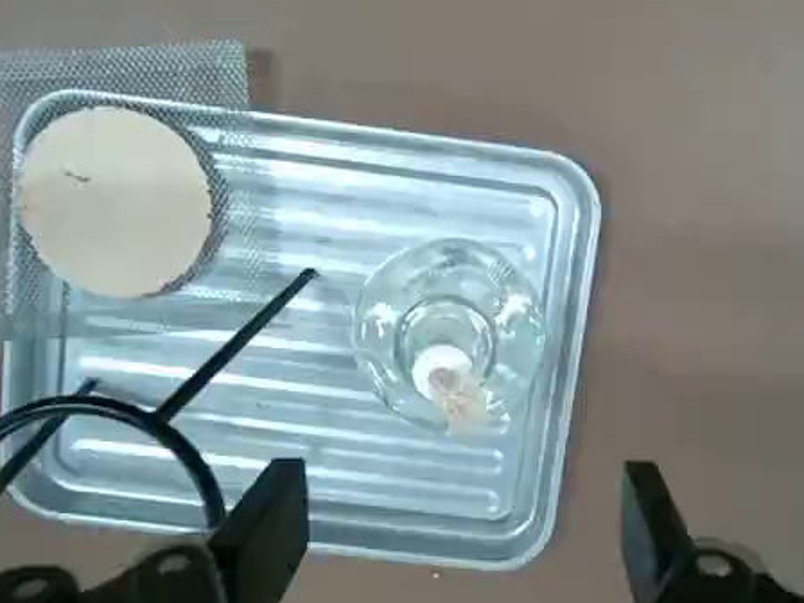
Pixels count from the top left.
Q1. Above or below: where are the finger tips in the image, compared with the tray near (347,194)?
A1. Below.

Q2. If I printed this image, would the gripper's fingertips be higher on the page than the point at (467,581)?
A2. Yes.

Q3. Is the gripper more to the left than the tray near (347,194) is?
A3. No.

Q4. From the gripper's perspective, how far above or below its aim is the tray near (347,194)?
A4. 2.3 inches up.

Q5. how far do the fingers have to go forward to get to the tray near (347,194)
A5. 6.6 inches.

